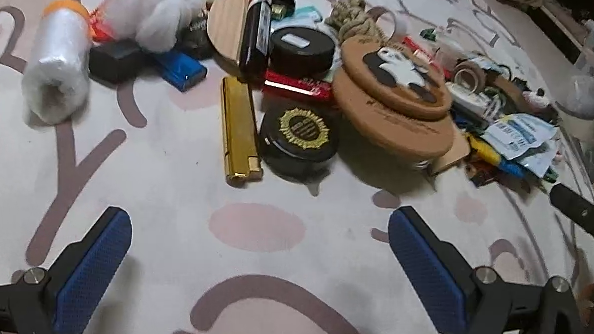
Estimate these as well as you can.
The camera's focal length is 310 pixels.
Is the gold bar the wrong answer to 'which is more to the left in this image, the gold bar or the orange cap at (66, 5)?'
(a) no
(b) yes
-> (b)
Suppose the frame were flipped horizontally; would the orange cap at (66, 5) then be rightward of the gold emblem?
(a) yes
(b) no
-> (a)
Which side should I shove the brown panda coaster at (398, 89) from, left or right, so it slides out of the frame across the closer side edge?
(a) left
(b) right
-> (a)
